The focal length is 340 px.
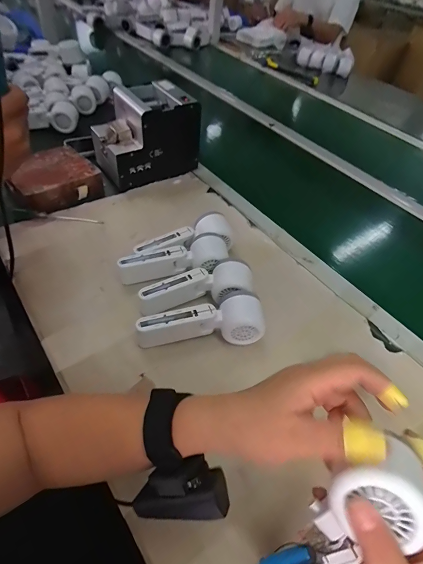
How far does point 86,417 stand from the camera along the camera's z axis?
0.280 m

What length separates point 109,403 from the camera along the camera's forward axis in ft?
0.947

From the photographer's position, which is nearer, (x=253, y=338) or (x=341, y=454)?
(x=341, y=454)

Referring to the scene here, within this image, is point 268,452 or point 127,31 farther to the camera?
point 127,31

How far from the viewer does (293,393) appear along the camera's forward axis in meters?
0.235

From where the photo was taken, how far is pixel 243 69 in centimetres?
154.8

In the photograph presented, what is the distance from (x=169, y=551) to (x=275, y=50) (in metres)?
1.593

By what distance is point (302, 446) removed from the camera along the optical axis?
22.1 cm

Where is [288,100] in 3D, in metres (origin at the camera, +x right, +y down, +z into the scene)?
(0.424, -1.000, 1.850)

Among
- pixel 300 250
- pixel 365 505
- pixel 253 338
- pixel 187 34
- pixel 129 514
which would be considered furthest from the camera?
pixel 187 34

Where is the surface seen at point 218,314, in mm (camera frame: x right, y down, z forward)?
(9, 43, 441)

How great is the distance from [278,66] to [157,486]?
133.5cm

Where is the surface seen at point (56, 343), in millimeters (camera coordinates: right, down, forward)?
(-197, 77, 426)

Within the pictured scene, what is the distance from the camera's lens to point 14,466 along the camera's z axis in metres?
0.261

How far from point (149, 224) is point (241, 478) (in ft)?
1.355

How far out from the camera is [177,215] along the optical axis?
60.9 cm

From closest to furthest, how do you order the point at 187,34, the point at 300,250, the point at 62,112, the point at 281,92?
the point at 300,250 → the point at 62,112 → the point at 187,34 → the point at 281,92

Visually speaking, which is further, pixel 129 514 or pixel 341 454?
pixel 129 514

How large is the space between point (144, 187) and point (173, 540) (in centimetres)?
56.0

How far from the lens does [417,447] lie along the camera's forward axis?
0.240 m

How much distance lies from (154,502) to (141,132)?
570 millimetres

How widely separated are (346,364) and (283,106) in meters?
1.963

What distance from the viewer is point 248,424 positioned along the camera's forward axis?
9.18 inches
